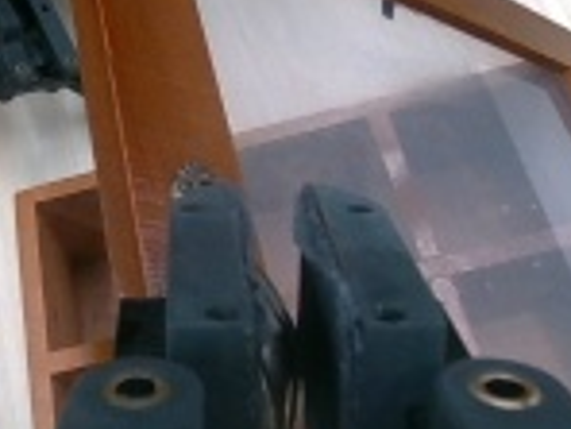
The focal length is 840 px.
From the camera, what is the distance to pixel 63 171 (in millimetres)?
353

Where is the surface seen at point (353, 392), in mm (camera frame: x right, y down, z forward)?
(6, 17, 81)

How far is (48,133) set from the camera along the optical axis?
36.2 cm

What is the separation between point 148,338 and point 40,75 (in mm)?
259

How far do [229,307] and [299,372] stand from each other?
20 mm

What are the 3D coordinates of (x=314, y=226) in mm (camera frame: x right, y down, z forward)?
(3, 1, 97)

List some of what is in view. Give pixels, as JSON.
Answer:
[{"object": "lid", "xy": [383, 106]}]

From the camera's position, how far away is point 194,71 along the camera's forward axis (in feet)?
0.53

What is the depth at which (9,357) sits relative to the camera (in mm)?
314

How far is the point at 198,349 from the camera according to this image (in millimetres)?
78

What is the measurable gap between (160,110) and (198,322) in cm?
7.2

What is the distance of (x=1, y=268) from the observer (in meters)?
0.33

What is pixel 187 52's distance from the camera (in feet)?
0.54

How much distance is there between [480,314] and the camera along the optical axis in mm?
214
